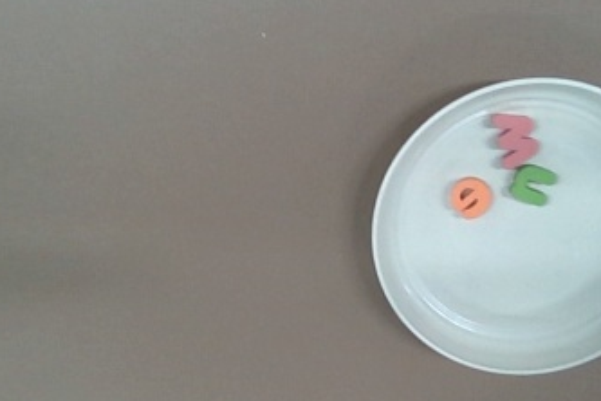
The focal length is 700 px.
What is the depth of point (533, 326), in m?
0.482
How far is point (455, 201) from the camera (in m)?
0.451
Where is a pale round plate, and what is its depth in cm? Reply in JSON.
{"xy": [526, 289], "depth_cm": 47.5}
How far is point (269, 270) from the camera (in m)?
0.492
